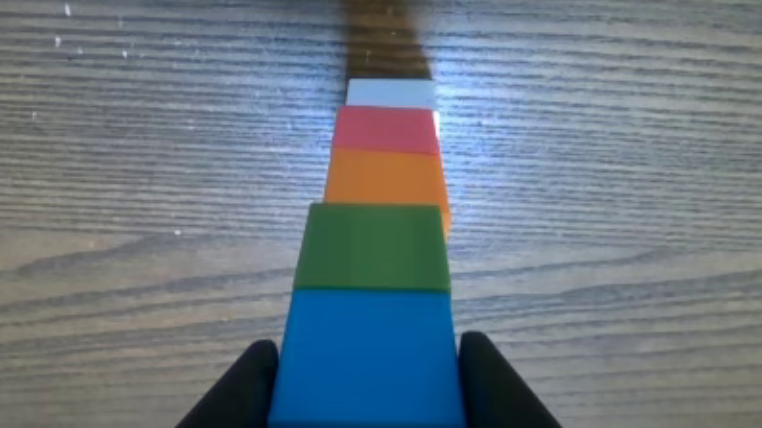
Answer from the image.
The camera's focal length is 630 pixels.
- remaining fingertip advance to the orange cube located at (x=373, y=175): 47 millimeters
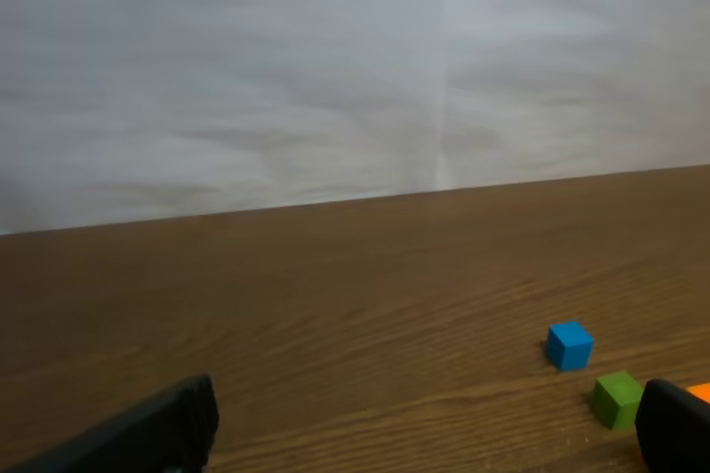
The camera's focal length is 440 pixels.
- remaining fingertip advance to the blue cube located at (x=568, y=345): 210 millimeters
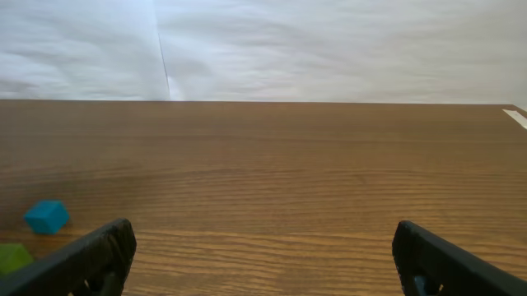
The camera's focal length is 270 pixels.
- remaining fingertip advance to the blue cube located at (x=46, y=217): 151 millimeters
